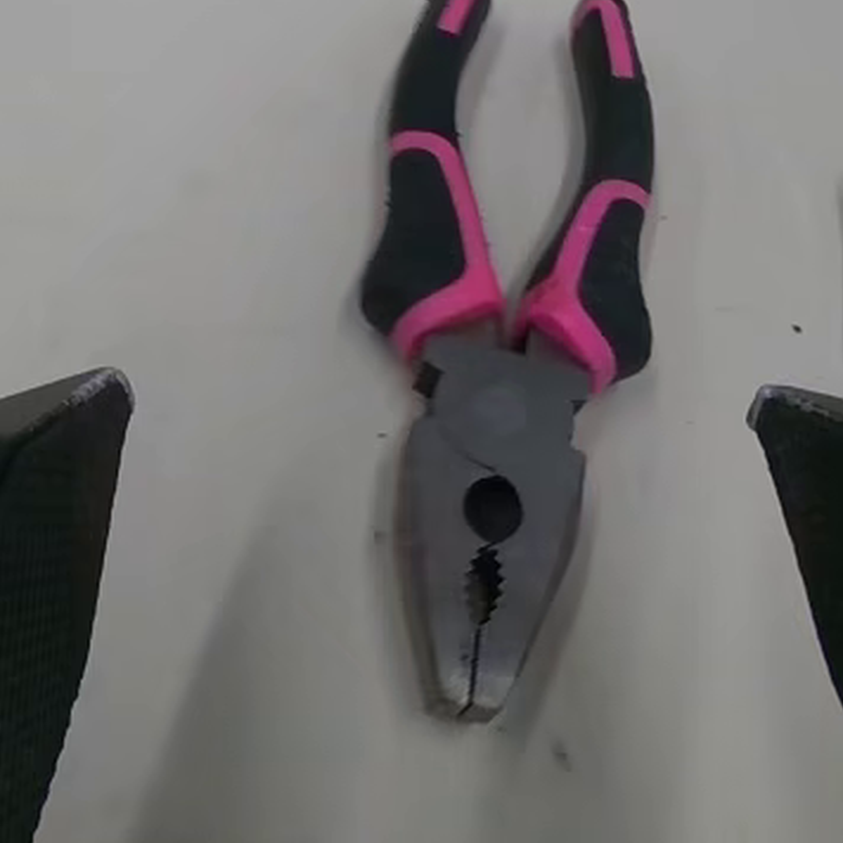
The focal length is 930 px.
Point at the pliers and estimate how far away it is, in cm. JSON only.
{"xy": [493, 467], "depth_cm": 13.8}
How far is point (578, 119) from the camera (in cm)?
20.3
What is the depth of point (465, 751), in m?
0.126
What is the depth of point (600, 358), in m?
0.150
